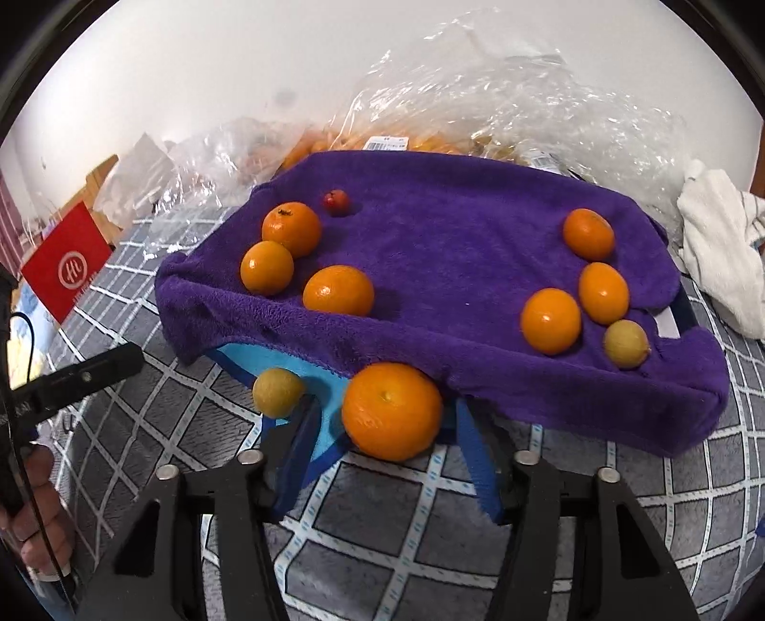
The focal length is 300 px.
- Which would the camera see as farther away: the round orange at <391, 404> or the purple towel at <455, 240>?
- the purple towel
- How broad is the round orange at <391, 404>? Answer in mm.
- roughly 38 mm
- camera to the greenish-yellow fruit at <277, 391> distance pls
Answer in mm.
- roughly 121 mm
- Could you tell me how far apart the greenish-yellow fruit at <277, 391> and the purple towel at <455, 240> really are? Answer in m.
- roughly 0.152 m
